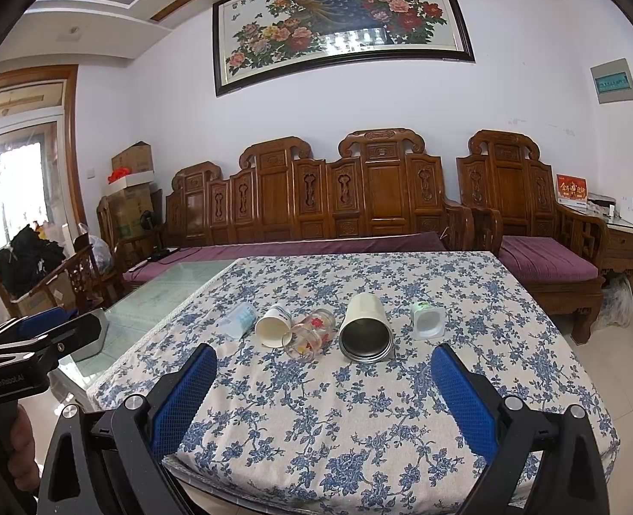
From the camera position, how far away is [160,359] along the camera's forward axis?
469 mm

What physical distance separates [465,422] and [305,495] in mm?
272

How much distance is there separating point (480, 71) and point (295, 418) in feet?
6.425

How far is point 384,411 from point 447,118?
1624mm

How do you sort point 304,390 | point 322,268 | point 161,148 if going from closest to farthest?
point 304,390, point 322,268, point 161,148

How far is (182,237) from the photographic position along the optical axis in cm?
197.4

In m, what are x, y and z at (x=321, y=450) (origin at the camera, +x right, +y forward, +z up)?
(0.005, 0.271, -0.244)

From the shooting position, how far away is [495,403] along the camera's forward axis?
6.2 centimetres

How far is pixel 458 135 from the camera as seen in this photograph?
4.350ft

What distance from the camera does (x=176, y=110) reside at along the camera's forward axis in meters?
1.770

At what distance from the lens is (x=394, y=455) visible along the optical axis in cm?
24.8

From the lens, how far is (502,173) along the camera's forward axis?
124.8 centimetres

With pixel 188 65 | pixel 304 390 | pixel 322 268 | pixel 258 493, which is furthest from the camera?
pixel 188 65

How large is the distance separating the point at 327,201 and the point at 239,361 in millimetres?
1279

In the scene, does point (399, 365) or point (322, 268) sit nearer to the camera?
point (399, 365)

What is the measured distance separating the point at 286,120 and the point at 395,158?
2.482 feet

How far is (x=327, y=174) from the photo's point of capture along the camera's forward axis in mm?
1587

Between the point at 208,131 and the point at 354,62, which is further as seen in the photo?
the point at 208,131

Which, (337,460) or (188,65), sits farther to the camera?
(188,65)

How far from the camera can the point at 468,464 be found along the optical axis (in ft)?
0.667

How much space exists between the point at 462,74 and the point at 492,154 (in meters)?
0.560

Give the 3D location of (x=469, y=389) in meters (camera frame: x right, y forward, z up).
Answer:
(0.053, 0.073, -0.045)

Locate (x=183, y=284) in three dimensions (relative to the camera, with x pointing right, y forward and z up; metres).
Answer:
(-0.496, 0.897, -0.097)
